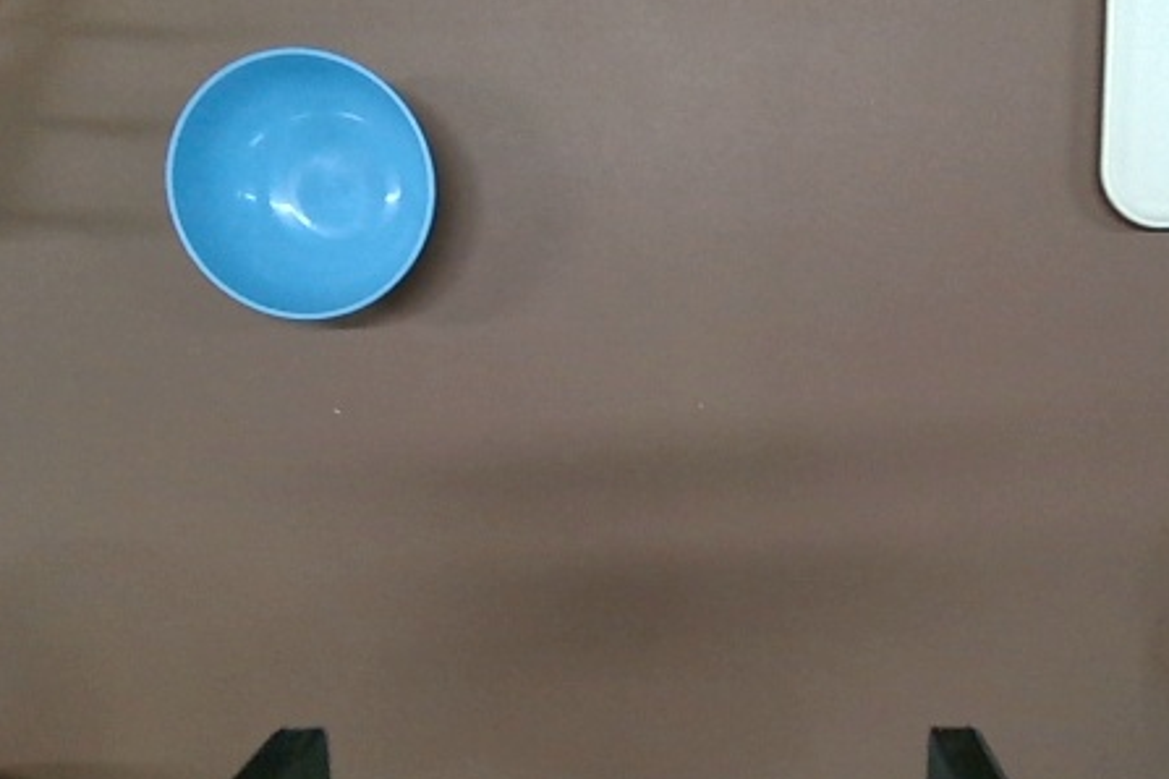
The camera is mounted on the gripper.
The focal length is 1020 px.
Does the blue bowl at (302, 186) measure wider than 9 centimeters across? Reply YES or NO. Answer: YES.
